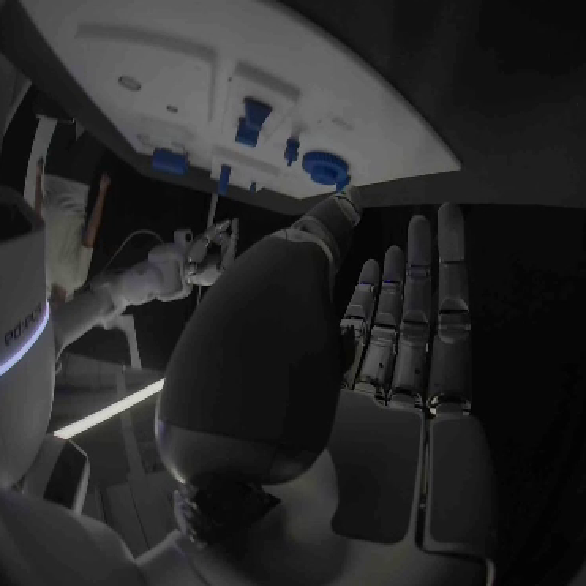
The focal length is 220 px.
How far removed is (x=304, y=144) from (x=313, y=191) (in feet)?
0.702

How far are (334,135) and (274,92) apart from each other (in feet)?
0.260

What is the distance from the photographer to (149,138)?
22.5 cm

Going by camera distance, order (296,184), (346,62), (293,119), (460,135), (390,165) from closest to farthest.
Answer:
(346,62) → (460,135) → (293,119) → (390,165) → (296,184)

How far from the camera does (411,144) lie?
15.7 centimetres

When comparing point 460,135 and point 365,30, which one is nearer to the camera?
point 365,30

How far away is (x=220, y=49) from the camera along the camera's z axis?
10.1 centimetres

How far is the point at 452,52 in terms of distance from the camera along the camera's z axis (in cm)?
6.4

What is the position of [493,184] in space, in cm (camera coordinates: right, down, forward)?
(21.4, -8.8, 15.5)

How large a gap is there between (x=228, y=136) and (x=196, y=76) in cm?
10.2

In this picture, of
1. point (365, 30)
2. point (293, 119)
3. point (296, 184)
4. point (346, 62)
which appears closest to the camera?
point (365, 30)

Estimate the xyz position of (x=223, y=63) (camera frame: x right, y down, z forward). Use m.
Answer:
(-0.053, -0.128, 0.115)

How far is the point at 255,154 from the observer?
0.962ft

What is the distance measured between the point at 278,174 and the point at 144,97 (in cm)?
24.0

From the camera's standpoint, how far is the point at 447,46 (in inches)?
2.45

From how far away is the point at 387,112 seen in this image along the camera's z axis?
0.128 m

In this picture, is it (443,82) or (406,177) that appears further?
(406,177)

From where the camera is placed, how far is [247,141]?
0.185m

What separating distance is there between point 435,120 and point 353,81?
0.236ft

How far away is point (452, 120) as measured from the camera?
11.2cm

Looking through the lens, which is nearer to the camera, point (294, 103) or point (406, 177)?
point (294, 103)

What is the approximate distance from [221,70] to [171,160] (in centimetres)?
25.6

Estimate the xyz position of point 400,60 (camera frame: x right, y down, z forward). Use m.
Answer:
(0.061, -0.107, 0.086)
